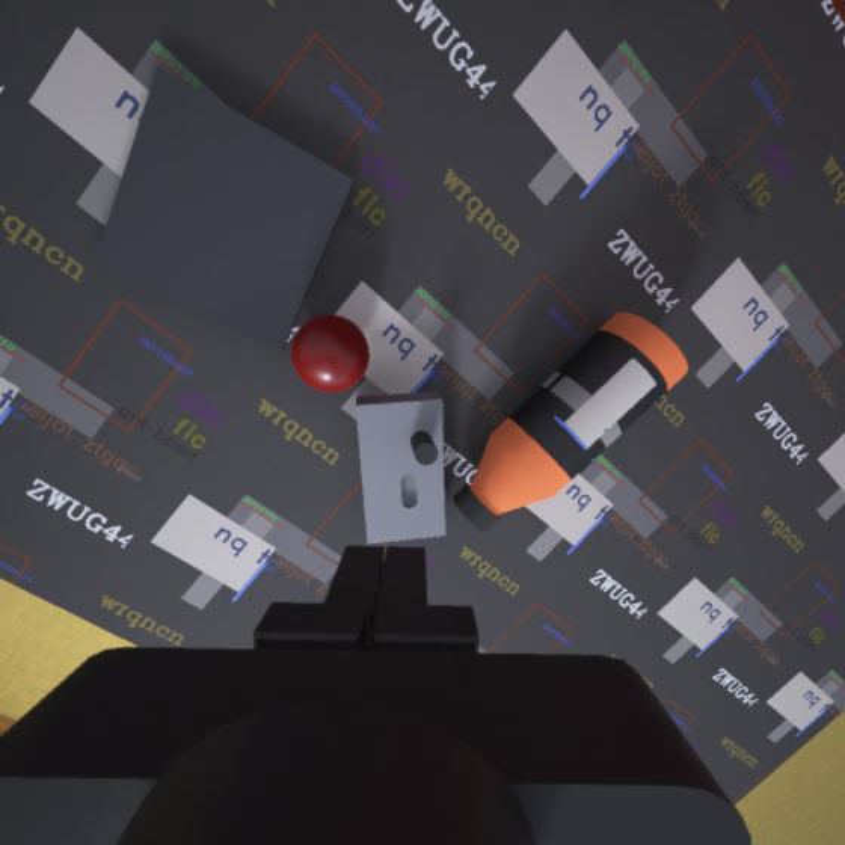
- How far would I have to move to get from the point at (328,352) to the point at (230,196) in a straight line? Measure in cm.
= 9.7
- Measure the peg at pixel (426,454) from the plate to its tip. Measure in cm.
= 2.3
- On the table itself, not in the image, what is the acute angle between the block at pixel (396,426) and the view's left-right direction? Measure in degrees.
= 88
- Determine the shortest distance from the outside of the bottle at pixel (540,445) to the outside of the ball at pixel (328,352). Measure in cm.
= 8.6
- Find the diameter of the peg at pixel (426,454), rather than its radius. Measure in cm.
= 1.3
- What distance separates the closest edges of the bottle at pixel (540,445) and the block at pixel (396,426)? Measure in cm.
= 0.5
